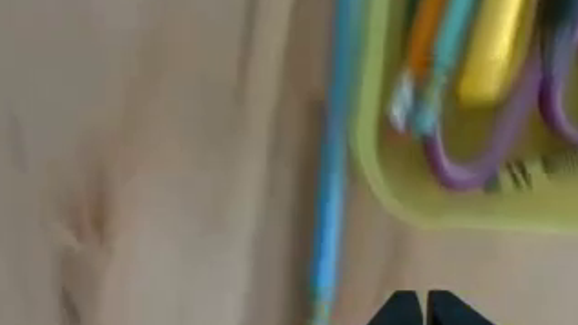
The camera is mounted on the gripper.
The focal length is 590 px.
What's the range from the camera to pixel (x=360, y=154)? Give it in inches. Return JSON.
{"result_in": 7.6}

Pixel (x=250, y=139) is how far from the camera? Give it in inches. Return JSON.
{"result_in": 7.4}

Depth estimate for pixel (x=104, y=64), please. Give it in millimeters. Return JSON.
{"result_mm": 181}

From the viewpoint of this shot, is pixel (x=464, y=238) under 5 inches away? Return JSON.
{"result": false}

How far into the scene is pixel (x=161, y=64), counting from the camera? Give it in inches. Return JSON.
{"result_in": 7.2}

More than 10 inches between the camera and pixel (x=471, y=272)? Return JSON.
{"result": false}

